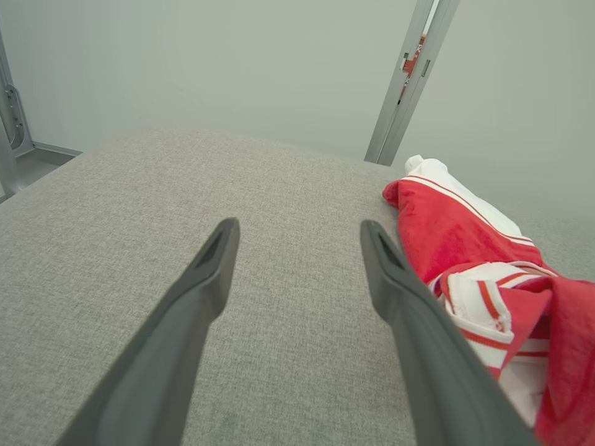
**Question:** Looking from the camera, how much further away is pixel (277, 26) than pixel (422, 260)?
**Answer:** Something like 37.3 centimeters.

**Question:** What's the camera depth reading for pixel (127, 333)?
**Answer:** 18.2 centimeters or so.

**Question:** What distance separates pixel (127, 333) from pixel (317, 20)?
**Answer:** Somewhere around 67.0 centimeters.

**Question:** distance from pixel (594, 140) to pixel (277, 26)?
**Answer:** My estimate is 77.0 centimeters.

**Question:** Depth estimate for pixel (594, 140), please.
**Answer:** Roughly 69.0 centimeters.

